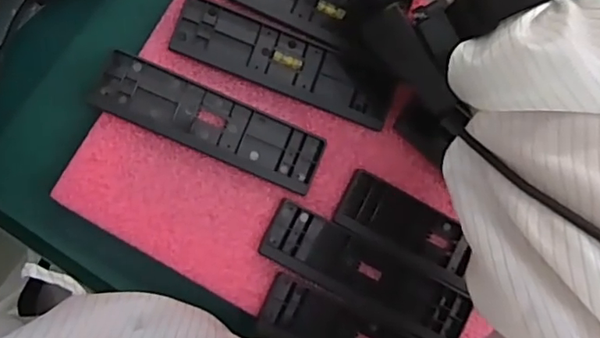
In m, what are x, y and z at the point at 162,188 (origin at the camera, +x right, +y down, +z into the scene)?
(-0.094, 0.013, 0.353)

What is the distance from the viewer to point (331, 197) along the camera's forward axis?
387mm

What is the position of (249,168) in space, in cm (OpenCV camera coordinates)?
(-3.6, -0.1, 36.8)

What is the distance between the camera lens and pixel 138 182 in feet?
1.139

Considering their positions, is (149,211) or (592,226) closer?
(592,226)

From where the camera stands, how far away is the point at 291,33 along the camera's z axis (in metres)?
0.368

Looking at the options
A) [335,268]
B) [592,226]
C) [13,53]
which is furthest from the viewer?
[335,268]

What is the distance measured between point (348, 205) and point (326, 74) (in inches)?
3.71

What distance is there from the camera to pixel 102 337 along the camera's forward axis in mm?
265

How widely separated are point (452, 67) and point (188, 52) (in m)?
0.164

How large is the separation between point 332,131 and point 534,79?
138mm

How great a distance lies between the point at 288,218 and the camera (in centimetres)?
37.7

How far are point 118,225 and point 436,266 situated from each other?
226mm

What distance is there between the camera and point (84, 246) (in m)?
0.366

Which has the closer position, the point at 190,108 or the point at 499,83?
the point at 499,83

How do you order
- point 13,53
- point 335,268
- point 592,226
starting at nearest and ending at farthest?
point 592,226, point 13,53, point 335,268

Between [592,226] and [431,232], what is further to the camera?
[431,232]

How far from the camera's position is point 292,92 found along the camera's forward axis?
1.225 ft

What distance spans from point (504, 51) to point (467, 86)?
29 mm

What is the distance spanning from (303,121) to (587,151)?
0.166 metres

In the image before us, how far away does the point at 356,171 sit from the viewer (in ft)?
1.282

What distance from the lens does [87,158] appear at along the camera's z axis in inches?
13.15

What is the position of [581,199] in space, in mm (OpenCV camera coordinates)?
(134, 13, 287)
